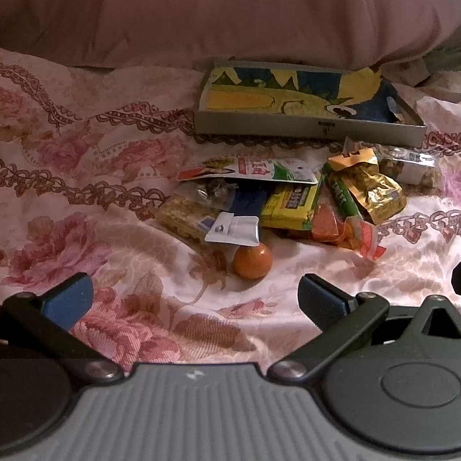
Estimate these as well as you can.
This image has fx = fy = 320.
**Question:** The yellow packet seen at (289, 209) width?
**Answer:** 4.9 centimetres

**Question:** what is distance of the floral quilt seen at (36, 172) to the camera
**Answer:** 41.3 centimetres

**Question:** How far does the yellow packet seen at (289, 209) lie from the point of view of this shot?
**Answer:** 30.2 centimetres

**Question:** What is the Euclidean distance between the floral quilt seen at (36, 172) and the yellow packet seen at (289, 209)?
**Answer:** 33.8 centimetres

